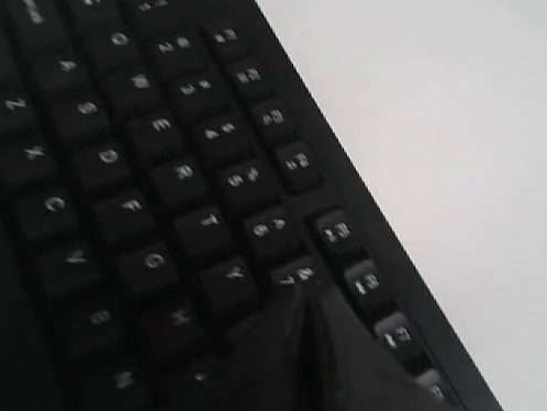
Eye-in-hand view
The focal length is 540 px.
range to the point at (100,230) - 0.16 metres
the point at (159,181) camera distance - 0.17 metres
the point at (377,269) depth from viewpoint - 0.17 metres
